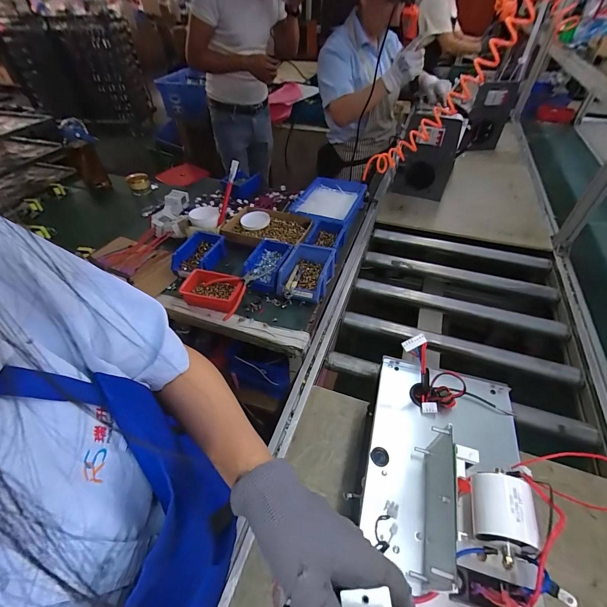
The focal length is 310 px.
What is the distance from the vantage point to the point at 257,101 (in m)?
1.548

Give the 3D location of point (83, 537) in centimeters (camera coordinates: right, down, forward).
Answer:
(-13.9, 14.9, 19.9)

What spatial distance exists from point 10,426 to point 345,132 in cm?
137.2

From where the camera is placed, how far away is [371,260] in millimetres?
1081

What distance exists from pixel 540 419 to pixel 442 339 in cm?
26.1

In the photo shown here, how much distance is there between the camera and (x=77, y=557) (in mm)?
192

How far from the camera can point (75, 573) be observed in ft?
0.623

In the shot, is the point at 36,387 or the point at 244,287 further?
the point at 244,287

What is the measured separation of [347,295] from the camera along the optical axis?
0.951 meters

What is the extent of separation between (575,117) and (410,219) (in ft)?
5.012

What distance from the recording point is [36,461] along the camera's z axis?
7.29 inches

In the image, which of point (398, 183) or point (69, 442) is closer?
point (69, 442)

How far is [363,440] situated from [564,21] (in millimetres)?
2111

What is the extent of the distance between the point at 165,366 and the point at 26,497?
0.509 ft

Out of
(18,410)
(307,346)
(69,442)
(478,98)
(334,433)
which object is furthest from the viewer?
(478,98)

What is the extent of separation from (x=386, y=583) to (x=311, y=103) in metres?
2.295

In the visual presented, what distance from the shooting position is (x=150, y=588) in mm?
243

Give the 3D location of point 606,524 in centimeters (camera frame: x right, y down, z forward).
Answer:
(51.6, 37.6, 53.3)

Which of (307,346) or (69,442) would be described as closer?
(69,442)

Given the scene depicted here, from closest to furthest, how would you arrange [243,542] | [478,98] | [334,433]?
[243,542] < [334,433] < [478,98]

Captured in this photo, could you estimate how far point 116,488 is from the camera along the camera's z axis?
0.760ft

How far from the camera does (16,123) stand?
1530mm

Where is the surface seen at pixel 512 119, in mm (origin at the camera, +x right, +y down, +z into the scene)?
(1298, -1142, 1946)
